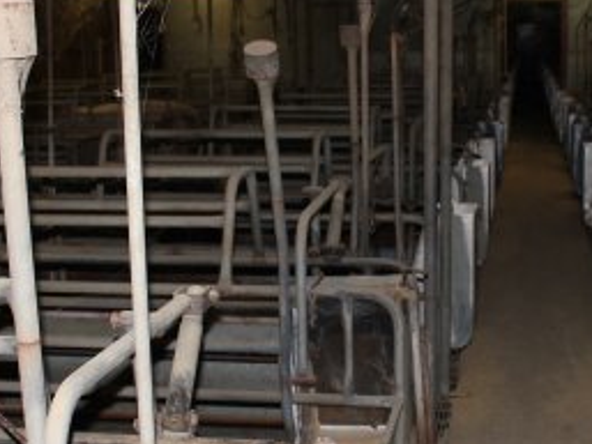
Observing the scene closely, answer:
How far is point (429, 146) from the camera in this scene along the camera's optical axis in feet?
17.4

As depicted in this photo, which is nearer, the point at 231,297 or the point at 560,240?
the point at 231,297

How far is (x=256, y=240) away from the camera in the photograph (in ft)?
16.6

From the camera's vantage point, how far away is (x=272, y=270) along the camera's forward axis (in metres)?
6.28

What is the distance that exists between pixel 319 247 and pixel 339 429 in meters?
1.61

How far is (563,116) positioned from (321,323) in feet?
39.7

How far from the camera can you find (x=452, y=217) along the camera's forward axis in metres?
6.42

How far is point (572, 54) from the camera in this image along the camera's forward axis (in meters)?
23.6

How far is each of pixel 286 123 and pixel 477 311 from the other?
8.60 ft

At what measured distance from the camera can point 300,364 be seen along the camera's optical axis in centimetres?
431

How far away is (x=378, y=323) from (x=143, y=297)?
2.99 metres

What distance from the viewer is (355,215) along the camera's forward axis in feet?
17.9

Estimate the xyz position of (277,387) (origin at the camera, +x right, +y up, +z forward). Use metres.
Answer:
(-0.08, -0.77, 5.16)

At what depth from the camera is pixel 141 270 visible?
1.87m

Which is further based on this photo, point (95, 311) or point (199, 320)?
point (95, 311)

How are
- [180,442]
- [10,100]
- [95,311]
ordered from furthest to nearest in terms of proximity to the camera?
[95,311] → [180,442] → [10,100]

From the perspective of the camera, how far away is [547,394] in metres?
6.31

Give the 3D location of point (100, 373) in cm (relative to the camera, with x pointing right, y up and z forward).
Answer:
(-38, -30, 222)

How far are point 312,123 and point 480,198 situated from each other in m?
1.89

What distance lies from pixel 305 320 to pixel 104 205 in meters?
0.99

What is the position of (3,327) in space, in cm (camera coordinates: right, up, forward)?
(-135, -50, 531)

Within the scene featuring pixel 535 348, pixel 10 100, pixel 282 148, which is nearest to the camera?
pixel 10 100

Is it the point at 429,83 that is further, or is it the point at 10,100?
the point at 429,83
